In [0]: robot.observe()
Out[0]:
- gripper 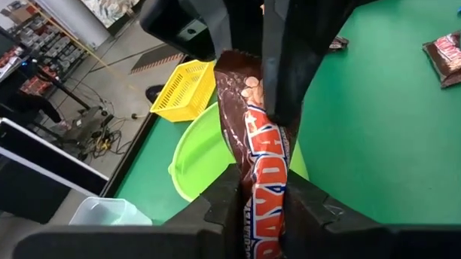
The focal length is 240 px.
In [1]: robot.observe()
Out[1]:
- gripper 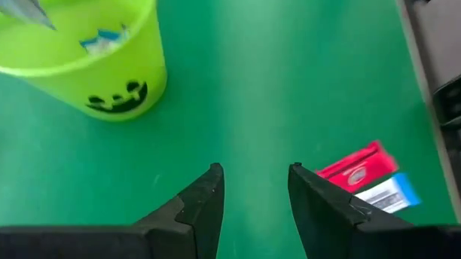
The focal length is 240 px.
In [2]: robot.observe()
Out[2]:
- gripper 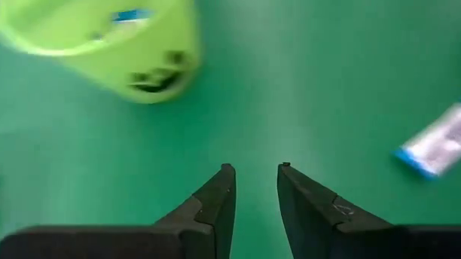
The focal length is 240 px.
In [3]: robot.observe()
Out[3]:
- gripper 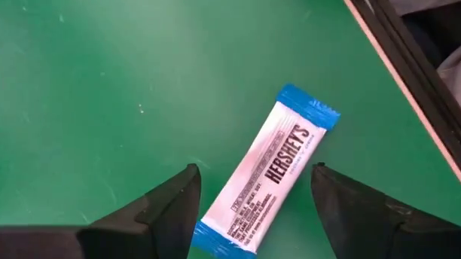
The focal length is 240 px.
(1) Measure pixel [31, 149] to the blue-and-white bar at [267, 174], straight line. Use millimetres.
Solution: about 128 mm
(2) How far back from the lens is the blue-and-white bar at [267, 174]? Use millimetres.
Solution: about 117 mm
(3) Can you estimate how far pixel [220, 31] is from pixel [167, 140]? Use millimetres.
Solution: about 70 mm
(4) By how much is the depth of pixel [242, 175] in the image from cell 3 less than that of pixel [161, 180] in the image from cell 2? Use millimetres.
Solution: 125 mm
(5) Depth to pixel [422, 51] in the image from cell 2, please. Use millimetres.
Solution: about 253 mm
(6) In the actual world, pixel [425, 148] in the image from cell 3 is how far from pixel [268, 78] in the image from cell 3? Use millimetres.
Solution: about 95 mm
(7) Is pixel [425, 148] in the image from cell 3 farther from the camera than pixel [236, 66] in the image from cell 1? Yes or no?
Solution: no
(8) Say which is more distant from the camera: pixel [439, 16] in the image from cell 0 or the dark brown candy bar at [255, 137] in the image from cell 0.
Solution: pixel [439, 16] in the image from cell 0
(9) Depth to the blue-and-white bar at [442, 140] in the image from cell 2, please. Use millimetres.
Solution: about 211 mm
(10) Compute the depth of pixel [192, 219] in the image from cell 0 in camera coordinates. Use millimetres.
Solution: about 60 mm
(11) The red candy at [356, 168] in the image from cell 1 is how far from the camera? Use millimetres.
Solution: about 253 mm
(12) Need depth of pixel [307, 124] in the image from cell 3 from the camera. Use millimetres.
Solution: about 122 mm
